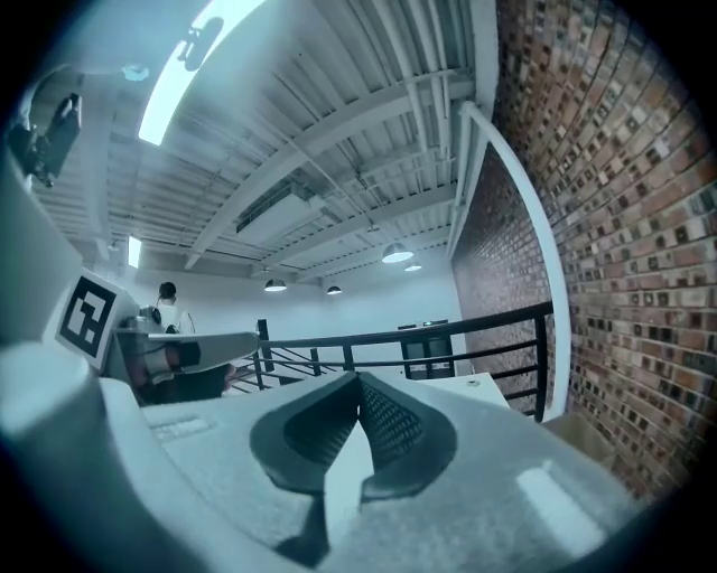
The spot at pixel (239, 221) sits 2.44 m from the camera.
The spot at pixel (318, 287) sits 6.54 m from the camera.
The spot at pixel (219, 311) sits 3.60 m from the camera.
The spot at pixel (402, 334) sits 1.14 m from the camera.
